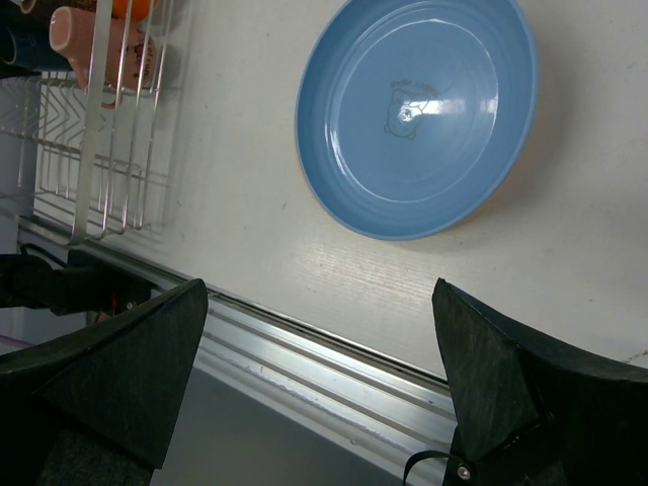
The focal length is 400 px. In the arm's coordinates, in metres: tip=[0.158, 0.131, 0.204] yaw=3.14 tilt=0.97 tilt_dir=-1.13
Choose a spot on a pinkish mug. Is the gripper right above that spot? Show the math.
Pinkish mug: at (73, 24)
Going straight down, the gripper lands at: (460, 255)
Error right in the image ~ -0.347 m
Error up in the image ~ 0.225 m
Image right, in the arm's axes = (cos(yaw), sin(yaw)) = (cos(3.14), sin(3.14)) = (-1.000, 0.002)
Image up, in the arm's axes = (-sin(yaw), cos(yaw)) = (-0.002, -1.000)
Move = error right * image right + error up * image up = -0.347 * (-1.000, 0.002) + 0.225 * (-0.002, -1.000) = (0.347, -0.226) m
Goal = tip + move = (0.158, 0.131) + (0.347, -0.226) = (0.505, -0.095) m
Length of the move = sqrt(0.347**2 + (-0.226)**2) = 0.414 m
Lined up (within 0.02 m)? 0.414 >= 0.02, so no
